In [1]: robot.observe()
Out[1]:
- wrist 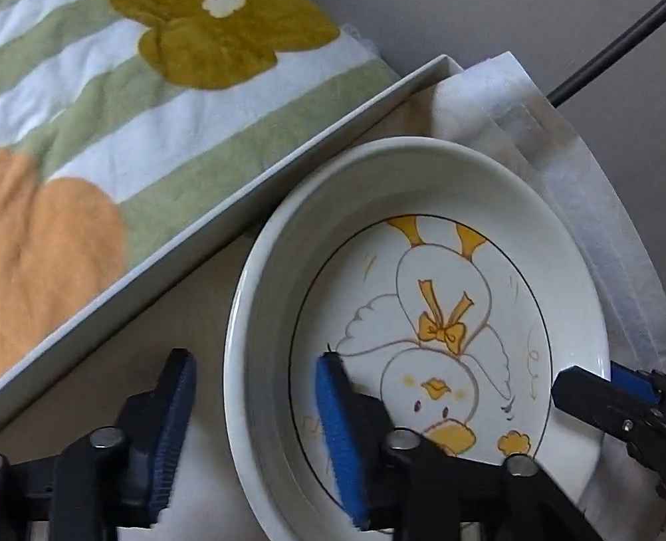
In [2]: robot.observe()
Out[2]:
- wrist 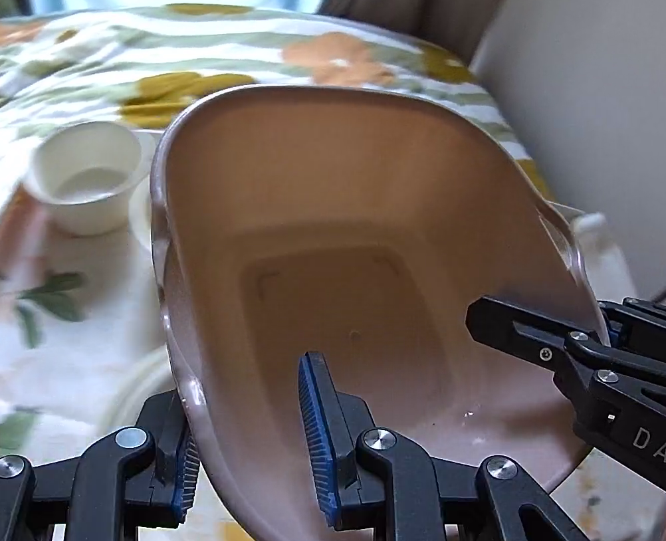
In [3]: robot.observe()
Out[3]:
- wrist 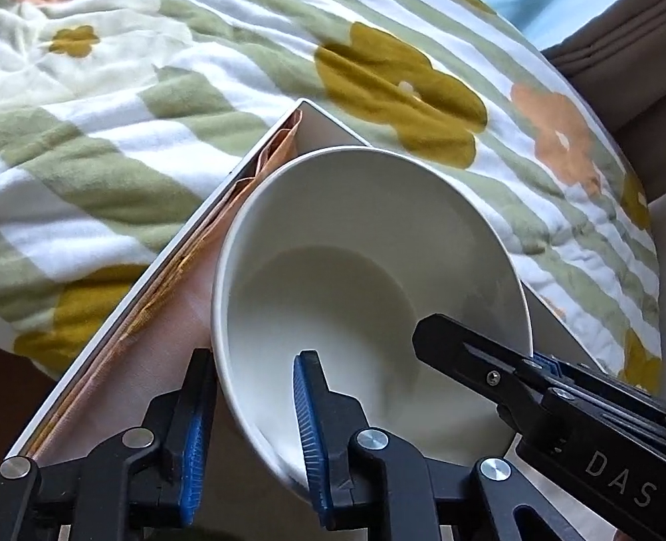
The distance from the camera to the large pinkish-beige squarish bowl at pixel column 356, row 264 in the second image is 187 mm.
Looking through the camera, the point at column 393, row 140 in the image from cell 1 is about 136 mm away.
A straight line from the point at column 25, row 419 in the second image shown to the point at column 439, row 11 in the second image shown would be 1501 mm long.
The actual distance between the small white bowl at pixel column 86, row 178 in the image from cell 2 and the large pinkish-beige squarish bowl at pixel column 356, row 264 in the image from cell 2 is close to 287 mm.
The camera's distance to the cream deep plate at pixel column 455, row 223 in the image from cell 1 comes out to 162 mm.
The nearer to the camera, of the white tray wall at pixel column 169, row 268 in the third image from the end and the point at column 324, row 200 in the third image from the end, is the white tray wall at pixel column 169, row 268 in the third image from the end.
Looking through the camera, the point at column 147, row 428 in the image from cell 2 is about 77 mm away.
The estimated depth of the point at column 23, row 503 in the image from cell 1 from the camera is 54 mm.
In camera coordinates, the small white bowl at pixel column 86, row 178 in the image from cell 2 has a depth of 325 mm.
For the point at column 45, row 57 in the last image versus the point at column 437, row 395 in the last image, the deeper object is the point at column 45, row 57 in the last image.
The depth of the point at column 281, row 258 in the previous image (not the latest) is 173 mm.
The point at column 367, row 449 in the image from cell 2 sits 77 mm from the camera.
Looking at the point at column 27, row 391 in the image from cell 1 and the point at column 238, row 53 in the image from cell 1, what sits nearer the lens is the point at column 27, row 391 in the image from cell 1.
